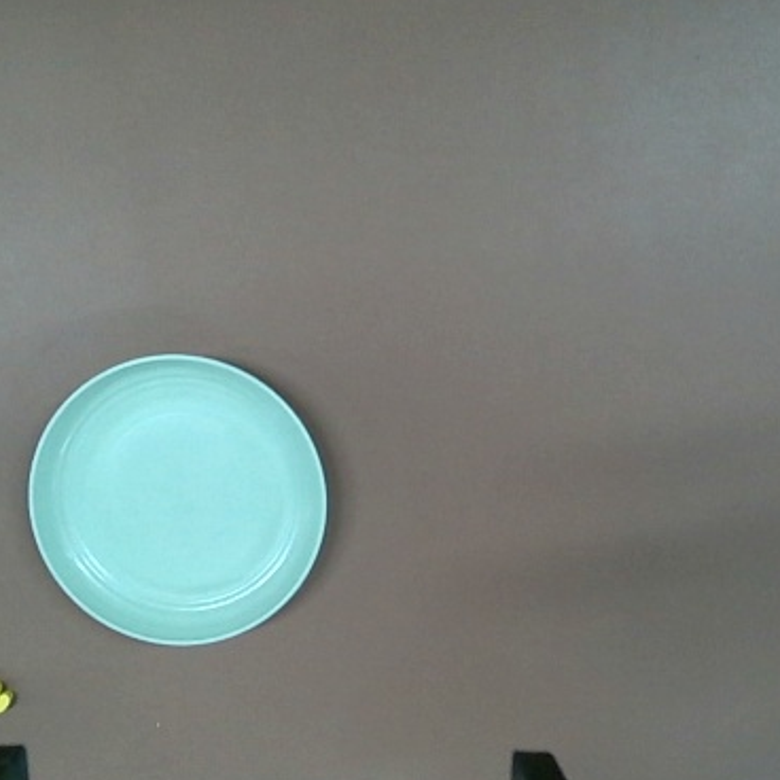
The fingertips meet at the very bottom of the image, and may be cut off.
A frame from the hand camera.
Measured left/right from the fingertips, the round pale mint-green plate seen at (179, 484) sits 9.0 centimetres left.
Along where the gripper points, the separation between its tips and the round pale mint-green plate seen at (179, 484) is 40.6 centimetres.
